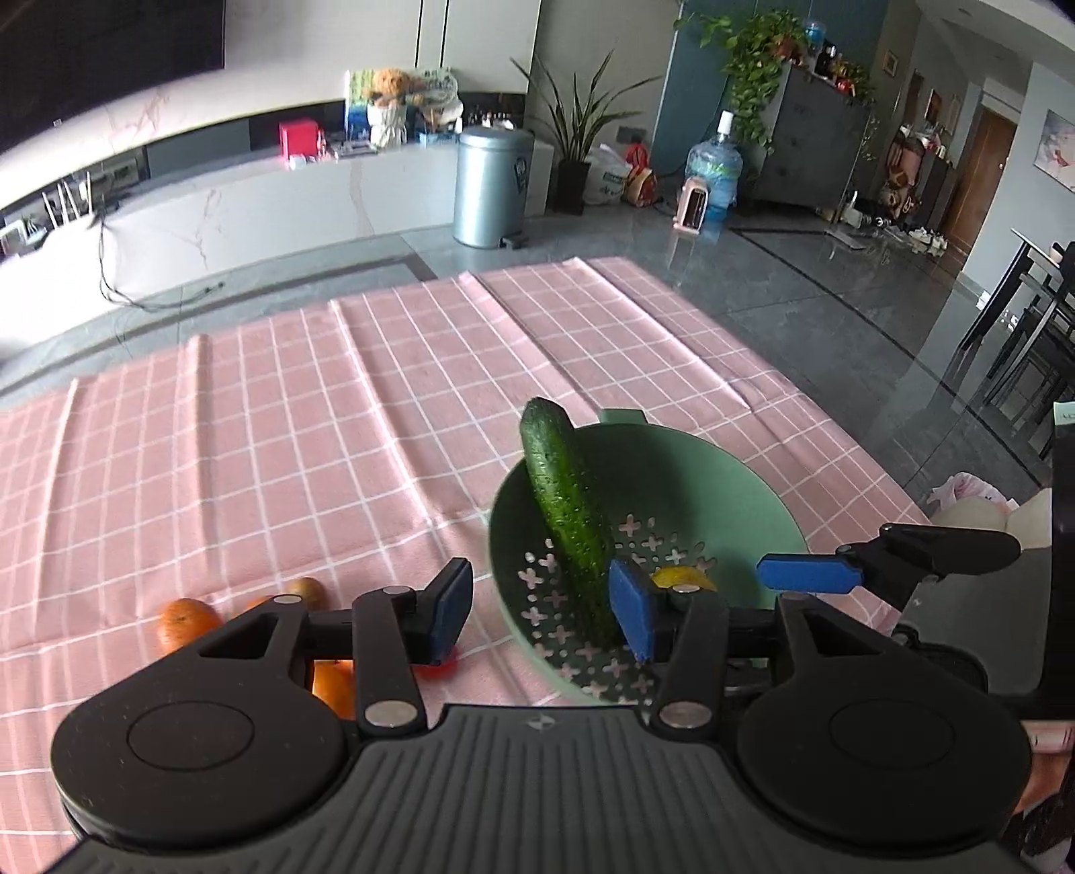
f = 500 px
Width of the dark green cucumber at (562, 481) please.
around 32 mm
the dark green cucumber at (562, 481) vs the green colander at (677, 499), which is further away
the green colander
